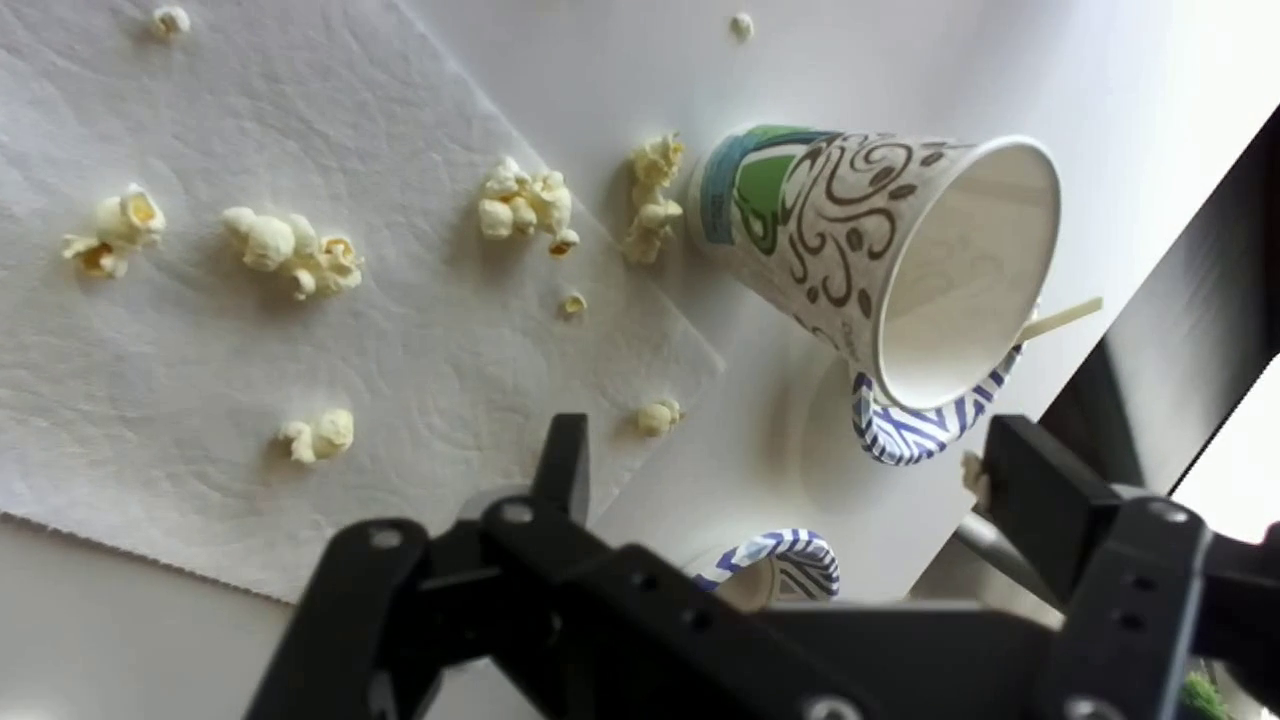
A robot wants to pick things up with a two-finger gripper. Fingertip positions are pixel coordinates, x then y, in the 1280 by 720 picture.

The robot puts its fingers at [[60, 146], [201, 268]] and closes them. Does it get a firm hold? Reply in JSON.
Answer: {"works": true}

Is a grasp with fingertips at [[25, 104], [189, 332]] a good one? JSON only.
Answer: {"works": true}

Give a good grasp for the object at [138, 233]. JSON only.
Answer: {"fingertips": [[49, 187], [181, 262]]}

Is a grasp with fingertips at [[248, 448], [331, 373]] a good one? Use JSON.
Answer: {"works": false, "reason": "slips"}

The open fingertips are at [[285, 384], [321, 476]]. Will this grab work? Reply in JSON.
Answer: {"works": true}

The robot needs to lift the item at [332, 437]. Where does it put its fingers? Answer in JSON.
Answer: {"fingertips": [[297, 390], [338, 463]]}

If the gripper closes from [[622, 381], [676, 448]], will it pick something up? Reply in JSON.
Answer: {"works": true}

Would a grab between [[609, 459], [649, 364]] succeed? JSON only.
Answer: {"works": false, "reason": "slips"}

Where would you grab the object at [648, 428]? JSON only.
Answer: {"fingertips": [[635, 460], [671, 367]]}

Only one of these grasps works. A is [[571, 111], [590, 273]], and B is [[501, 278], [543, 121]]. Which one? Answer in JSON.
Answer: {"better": "B", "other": "slips"}

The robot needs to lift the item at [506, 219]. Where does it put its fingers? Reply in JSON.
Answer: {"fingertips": [[514, 122], [538, 290]]}

